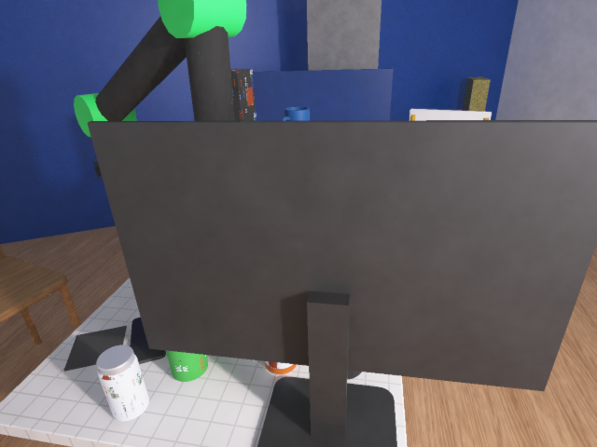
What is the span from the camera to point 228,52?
629 millimetres

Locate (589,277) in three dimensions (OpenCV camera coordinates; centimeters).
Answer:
(159.6, 29.5, 206.5)

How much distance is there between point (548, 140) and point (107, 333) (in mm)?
903

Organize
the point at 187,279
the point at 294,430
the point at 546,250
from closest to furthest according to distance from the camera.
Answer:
the point at 546,250 → the point at 187,279 → the point at 294,430

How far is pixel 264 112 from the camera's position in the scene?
82.17 inches

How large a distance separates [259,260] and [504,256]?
304 mm

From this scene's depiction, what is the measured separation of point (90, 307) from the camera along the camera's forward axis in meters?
1.970

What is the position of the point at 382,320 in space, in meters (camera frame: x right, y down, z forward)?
(0.117, 0.135, 0.520)

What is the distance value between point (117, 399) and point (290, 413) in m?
0.293

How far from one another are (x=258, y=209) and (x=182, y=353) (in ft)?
1.231

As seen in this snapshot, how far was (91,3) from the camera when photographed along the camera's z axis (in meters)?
2.282

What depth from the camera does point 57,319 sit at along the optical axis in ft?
6.202

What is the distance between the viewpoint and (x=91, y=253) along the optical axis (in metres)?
2.490

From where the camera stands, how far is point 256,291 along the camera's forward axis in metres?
0.535

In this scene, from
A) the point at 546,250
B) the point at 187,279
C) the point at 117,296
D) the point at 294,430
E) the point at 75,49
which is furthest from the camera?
the point at 75,49

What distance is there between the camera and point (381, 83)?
6.280ft

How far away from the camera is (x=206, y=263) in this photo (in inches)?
20.78

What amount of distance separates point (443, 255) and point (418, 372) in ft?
0.651

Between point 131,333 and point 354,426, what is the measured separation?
20.91 inches

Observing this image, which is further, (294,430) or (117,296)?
(117,296)

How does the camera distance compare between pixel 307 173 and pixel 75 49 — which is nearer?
pixel 307 173

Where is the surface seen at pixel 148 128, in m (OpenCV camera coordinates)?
(-0.181, -0.114, 0.454)

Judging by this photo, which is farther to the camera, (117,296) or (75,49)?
(75,49)
